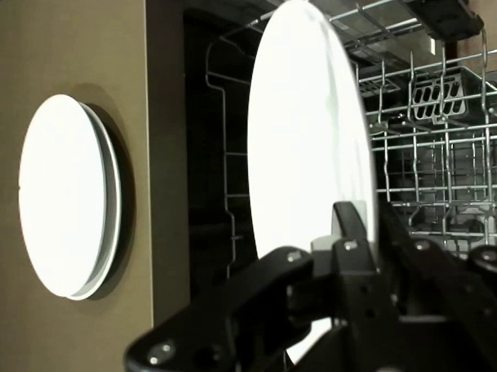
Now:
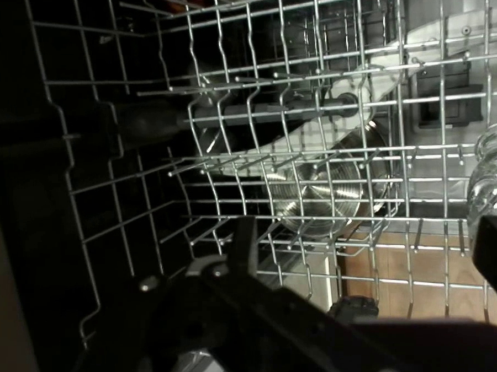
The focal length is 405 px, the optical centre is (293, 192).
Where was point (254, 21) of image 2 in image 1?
[389, 152]
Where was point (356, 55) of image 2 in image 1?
[483, 188]
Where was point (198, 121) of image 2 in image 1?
hidden
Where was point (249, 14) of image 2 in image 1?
[387, 147]
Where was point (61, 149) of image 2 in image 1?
[227, 246]
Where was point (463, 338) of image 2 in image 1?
on the gripper
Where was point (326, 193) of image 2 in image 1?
hidden
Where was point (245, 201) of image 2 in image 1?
hidden
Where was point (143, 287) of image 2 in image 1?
on the gripper
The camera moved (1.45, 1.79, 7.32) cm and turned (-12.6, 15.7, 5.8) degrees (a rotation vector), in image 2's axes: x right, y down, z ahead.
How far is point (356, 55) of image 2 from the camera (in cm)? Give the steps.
Same point in image 1: (483, 188)
Lens distortion: small
With the camera's turn undone = (483, 188) rotated by (12.6, -15.7, -5.8) degrees = (358, 88)
Disparity in y = 88 - 55 = 33 px
Pixels from centre = 88 - 192 = -104 px
Depth = (focal length * move down - pixels from centre * move ahead) / disparity = (405 * 1.79 - (-104) * 7.32) / 33 = (724.95 - (-761.28)) / 33 = 1486.23 / 33 = 45.0 cm
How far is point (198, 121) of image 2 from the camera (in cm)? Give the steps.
Same point in image 1: hidden, so can't triangulate
Depth by eye ~ 50.0 cm
